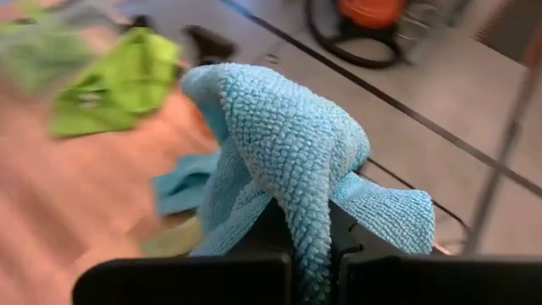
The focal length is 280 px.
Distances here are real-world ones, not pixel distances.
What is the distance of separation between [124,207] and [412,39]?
248.8 centimetres

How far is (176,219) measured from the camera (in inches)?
17.32

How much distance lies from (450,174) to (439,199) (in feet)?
0.686

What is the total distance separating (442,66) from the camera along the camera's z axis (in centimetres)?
214.8

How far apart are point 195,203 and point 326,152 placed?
36.0cm

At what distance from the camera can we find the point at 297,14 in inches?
88.85

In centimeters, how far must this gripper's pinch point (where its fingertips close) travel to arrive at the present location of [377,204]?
3.0

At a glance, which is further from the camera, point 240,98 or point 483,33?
point 483,33

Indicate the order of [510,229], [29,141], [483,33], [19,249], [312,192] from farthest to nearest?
[483,33] → [510,229] → [29,141] → [19,249] → [312,192]

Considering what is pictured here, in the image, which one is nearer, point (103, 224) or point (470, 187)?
point (103, 224)

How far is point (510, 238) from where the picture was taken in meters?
1.443

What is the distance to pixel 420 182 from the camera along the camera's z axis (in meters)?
1.549

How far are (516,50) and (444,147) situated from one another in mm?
1544

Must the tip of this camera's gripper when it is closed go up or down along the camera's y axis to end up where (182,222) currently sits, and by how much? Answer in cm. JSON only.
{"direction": "down", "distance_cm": 9.4}

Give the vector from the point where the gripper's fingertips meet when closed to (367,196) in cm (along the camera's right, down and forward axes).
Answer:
(2.7, 0.0, 0.4)

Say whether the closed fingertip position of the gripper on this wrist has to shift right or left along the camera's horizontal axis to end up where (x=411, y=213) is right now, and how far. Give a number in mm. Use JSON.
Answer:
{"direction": "right", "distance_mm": 42}

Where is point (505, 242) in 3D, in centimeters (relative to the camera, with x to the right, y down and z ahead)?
(120.3, 47.5, 142.7)

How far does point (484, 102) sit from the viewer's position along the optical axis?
199.2 centimetres

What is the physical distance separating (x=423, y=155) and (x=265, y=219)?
1.812m

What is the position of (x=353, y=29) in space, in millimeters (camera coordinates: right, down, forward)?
(617, -982, 2178)

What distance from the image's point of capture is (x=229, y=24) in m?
2.072

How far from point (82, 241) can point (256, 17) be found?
7.004 ft

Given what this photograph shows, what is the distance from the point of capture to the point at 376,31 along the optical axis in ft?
7.222

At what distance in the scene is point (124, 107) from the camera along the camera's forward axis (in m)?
0.521

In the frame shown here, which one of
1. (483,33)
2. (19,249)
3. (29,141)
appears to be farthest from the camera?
(483,33)

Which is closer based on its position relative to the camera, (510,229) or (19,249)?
(19,249)

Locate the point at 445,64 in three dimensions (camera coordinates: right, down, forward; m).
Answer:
(1.351, -0.697, 2.167)
